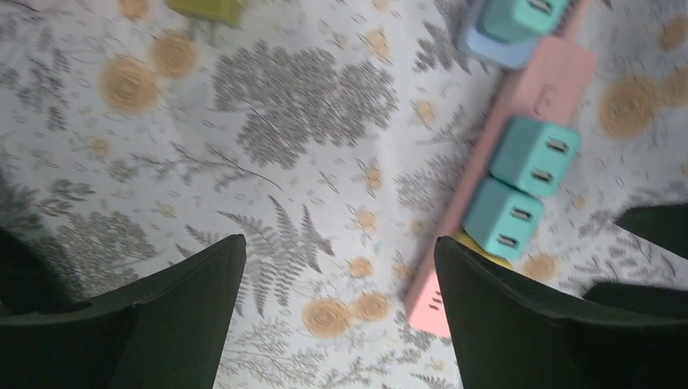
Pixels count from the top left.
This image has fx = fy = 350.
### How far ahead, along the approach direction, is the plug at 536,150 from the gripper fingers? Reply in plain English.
Along the tool axis, the plug at 536,150 sits beyond the tool tip by 0.063 meters.

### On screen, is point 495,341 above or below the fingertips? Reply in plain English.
In the image, point 495,341 is below the fingertips.

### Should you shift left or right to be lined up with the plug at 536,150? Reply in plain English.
To reach the plug at 536,150, the hand has to go right.

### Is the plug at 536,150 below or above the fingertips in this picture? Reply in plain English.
The plug at 536,150 appears above the fingertips in the picture.

